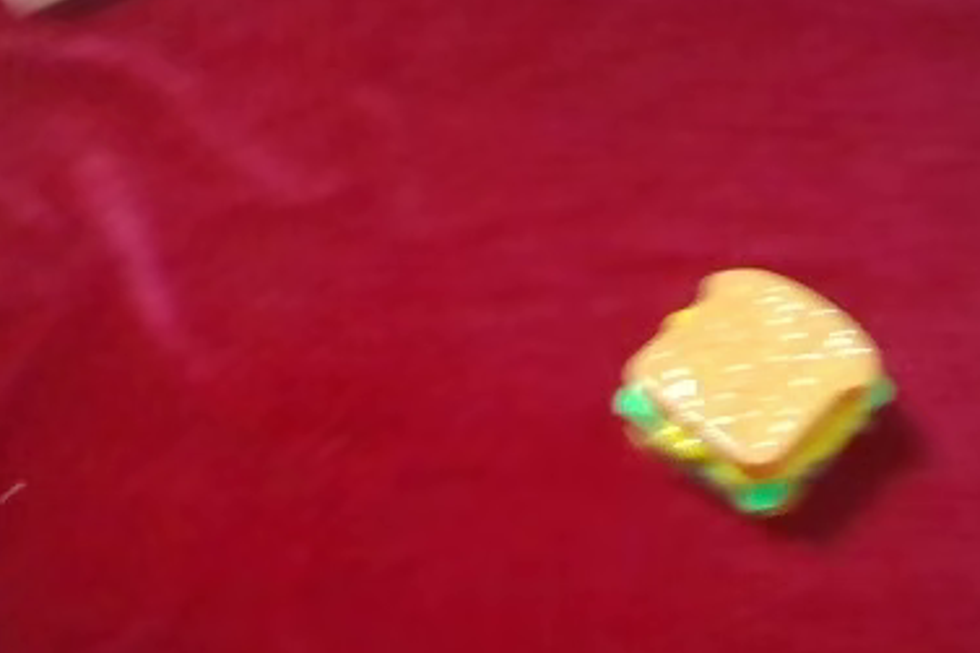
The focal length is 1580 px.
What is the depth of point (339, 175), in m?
0.493
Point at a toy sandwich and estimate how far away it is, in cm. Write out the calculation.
Pixel: (755, 383)
Edge pixels: (682, 463), (831, 303)
Size in the image = √((831 - 682)² + (463 - 303)²) = 219 px
True size ≈ 5.8 cm
Depth = focal length · true size / size in the image = 1580 · 5.8 / 219 = 41.8 cm
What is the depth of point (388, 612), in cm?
40.7
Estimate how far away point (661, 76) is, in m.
0.508
